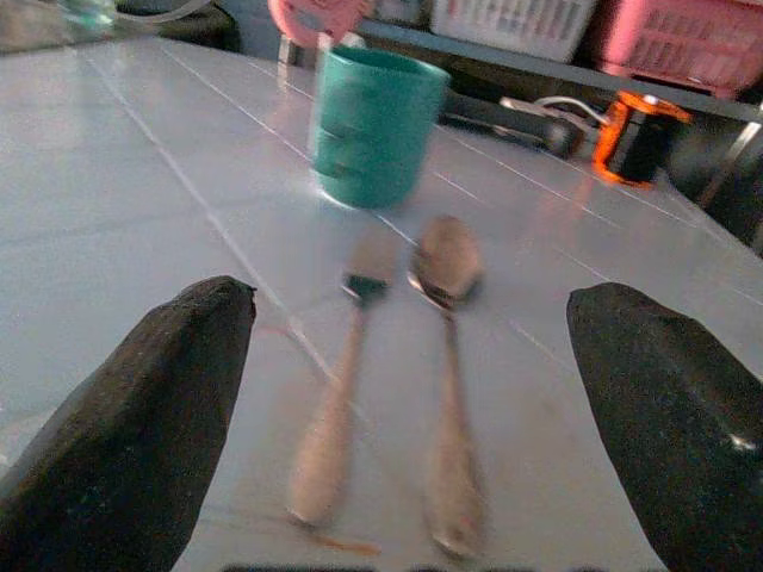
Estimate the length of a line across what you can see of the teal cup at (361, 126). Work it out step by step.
True size ~ 7.3 cm
Edges: (315, 115), (426, 143)
Size in the image = sqrt((426 - 315)**2 + (143 - 115)**2) = 114 px
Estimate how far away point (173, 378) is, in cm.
6.5
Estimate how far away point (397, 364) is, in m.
0.206
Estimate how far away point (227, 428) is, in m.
0.086
